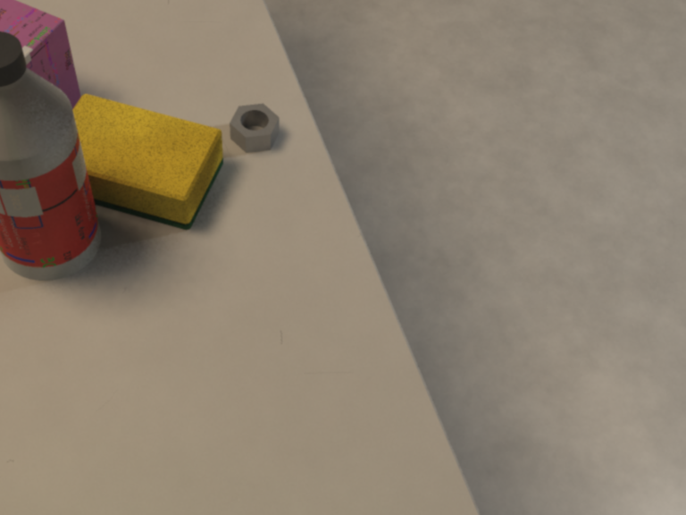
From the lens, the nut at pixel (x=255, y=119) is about seventy-two centimetres away.
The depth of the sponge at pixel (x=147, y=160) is sixty-five centimetres.
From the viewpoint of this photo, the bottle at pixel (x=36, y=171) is fifty-five centimetres away.
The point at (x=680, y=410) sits one hundred thirty-four centimetres from the camera.
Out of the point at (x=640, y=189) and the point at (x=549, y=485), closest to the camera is the point at (x=549, y=485).
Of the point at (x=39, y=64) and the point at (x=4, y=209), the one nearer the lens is the point at (x=4, y=209).
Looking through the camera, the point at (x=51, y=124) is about fifty-four centimetres away.
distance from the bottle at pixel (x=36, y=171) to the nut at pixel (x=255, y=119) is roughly twenty-one centimetres
